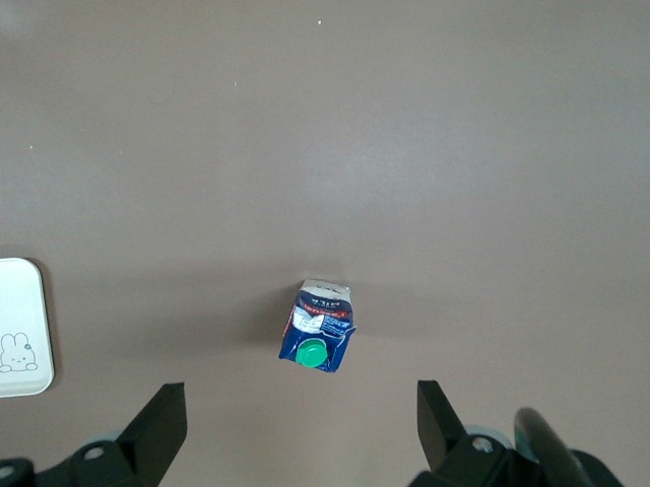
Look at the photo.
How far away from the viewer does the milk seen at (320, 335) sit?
It's about 425 mm away.

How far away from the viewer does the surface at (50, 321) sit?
It's about 620 mm away.

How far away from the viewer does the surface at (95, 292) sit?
It's about 617 mm away.

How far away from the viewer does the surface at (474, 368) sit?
It's about 641 mm away.

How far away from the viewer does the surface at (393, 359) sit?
It's about 637 mm away.

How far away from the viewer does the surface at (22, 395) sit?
It's about 623 mm away.

